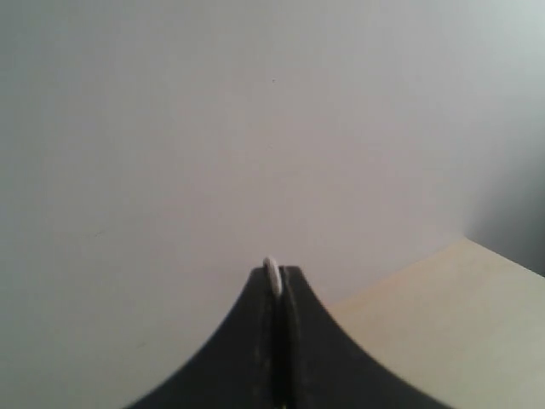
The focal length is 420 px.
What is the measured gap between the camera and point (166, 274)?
27.86 inches

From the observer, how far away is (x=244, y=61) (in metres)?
0.65

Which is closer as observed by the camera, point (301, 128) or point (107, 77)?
point (107, 77)

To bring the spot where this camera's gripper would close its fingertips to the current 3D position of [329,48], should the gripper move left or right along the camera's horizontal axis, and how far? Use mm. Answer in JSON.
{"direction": "right", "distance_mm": 98}

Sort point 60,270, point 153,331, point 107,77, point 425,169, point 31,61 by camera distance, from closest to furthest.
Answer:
point 31,61 → point 107,77 → point 60,270 → point 153,331 → point 425,169

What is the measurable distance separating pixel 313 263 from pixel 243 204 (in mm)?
244

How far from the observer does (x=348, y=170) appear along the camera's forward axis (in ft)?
2.78

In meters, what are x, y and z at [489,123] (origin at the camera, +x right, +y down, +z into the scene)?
(0.541, -0.152, 1.049)

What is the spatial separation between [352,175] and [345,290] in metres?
0.29

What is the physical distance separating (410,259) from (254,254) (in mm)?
486

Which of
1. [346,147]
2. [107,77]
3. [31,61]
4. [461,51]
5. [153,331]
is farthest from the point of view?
[461,51]

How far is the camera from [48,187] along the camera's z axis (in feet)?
1.84

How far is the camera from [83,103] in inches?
21.58

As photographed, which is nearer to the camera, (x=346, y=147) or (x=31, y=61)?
(x=31, y=61)

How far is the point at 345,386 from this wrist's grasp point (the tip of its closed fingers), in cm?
5.7

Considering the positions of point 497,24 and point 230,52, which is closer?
point 230,52

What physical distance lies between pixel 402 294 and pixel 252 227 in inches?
17.60

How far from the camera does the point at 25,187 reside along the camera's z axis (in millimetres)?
547

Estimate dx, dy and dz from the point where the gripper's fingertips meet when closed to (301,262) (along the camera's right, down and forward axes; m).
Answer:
(0.061, 0.129, 0.751)

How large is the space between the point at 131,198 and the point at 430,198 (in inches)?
28.48

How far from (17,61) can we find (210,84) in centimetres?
24.6

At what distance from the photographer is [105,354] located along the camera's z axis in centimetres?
69.8

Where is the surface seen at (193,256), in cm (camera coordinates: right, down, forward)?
(-13.3, 12.4, 72.4)

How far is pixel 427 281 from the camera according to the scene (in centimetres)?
103.0

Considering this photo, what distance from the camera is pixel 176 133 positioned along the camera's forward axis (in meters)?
0.63

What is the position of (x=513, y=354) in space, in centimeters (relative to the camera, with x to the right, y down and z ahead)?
(46.9, 32.7, 82.0)

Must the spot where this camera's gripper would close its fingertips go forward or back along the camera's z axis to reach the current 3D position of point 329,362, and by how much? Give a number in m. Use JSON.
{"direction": "back", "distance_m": 0.049}
